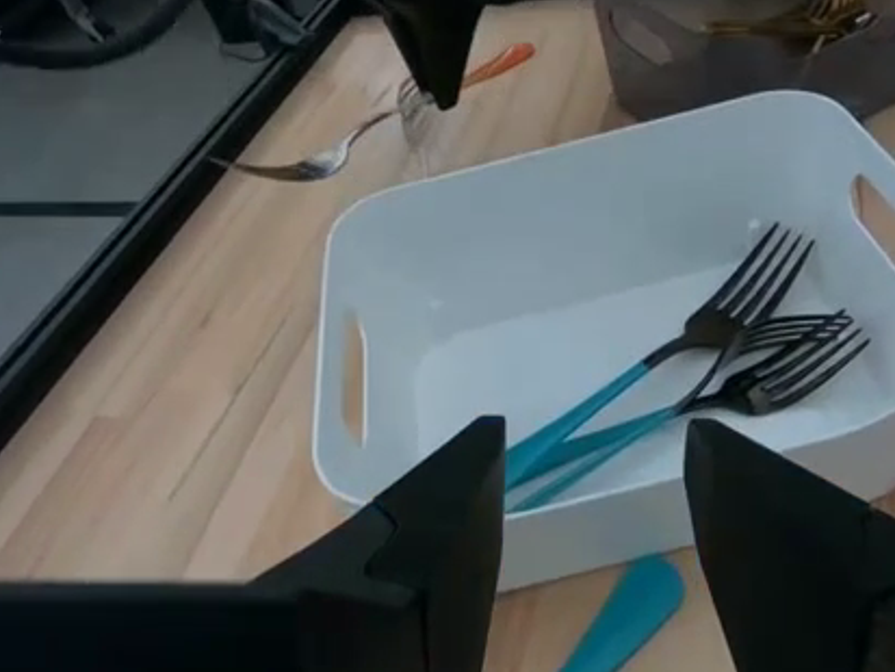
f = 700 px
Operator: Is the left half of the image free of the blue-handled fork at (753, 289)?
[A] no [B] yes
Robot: [B]
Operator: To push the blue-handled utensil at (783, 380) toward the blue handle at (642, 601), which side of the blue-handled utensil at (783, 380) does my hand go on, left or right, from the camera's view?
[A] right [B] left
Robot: [A]
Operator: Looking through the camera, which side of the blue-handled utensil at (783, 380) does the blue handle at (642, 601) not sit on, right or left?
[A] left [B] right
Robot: [B]
